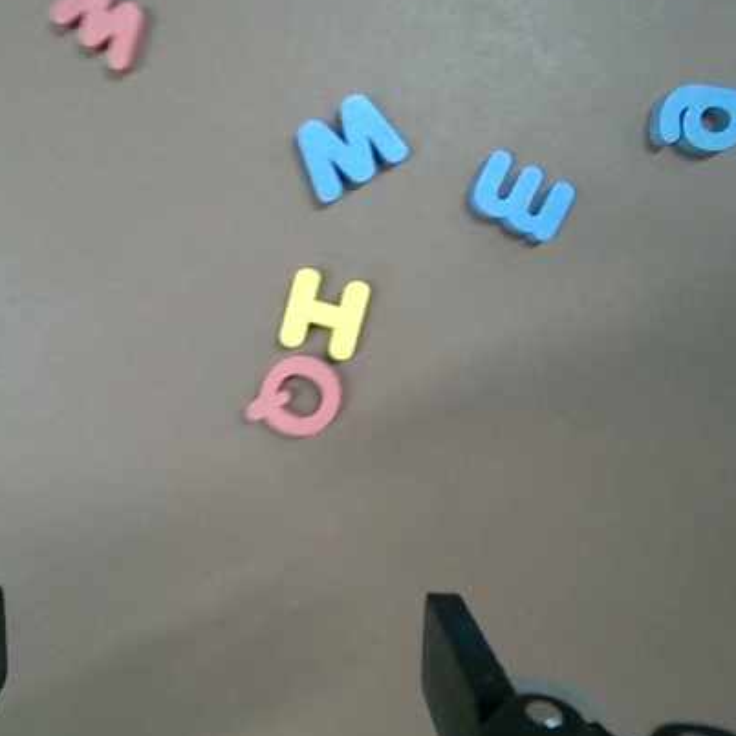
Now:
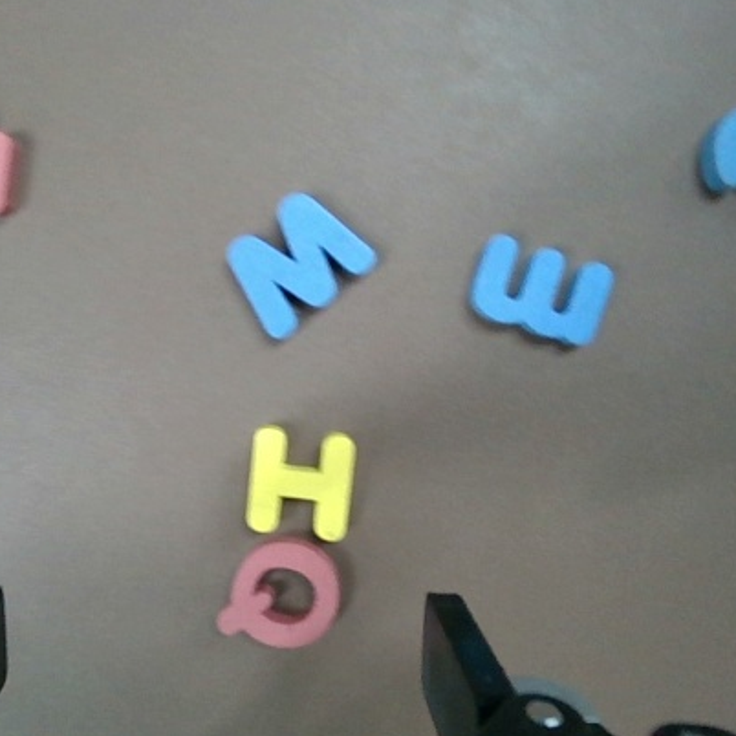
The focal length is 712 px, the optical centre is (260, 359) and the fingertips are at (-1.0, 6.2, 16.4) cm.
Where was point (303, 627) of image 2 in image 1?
[310, 421]
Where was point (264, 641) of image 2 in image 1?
[278, 429]
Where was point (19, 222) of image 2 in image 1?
[135, 80]
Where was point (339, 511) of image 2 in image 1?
[349, 339]
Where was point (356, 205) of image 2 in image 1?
[397, 112]
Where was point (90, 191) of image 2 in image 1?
[196, 65]
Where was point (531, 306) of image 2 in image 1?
[513, 207]
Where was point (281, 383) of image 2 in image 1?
[321, 237]
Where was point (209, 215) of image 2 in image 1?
[288, 99]
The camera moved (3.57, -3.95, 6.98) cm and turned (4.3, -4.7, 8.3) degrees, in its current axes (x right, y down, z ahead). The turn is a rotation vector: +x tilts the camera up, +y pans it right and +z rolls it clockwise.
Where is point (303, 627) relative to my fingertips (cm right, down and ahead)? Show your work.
In image 1: (310, 421)
Lens distortion: small
Without the rotation = (310, 421) rotated by (-4.3, 4.7, -8.3) degrees = (382, 464)
Shift in y = 464 - 627 = -163 px
Pixels from centre = 464 - 359 = 105 px
Depth = (focal length * move down - pixels from centre * move ahead) / shift = (712 * (-3.95) - 105 * 6.98) / (-163) = (-2812.4 - 732.9) / (-163) = -3545.3 / (-163) = 21.8 cm
Right of the camera = (x - centre x) * depth / focal length = (303 - 260) * 21.8 / 712 = 1.3 cm
Down from the camera = (y - centre y) * depth / focal length = (627 - 359) * 21.8 / 712 = 8.2 cm
Offset = (right, down, depth) - fingertips = (1.3, 8.2, 21.8) - (-1.0, 6.2, 16.4) = (2.3, 2.0, 5.4) cm
Between the fingers? no
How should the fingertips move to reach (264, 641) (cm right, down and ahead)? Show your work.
In image 1: (278, 429)
Lens distortion: small
Without the rotation = (278, 429) rotated by (-4.3, 4.7, -8.3) degrees = (351, 476)
Shift in y = 476 - 641 = -165 px
Pixels from centre = 476 - 359 = 117 px
Depth = (focal length * move down - pixels from centre * move ahead) / shift = (712 * (-3.95) - 117 * 6.98) / (-165) = (-2812.4 - 816.66) / (-165) = -3629.06 / (-165) = 22.0 cm
Right of the camera = (x - centre x) * depth / focal length = (264 - 260) * 22.0 / 712 = 0.1 cm
Down from the camera = (y - centre y) * depth / focal length = (641 - 359) * 22.0 / 712 = 8.7 cm
Offset = (right, down, depth) - fingertips = (0.1, 8.7, 22.0) - (-1.0, 6.2, 16.4) = (1.1, 2.5, 5.6) cm
Between the fingers? no
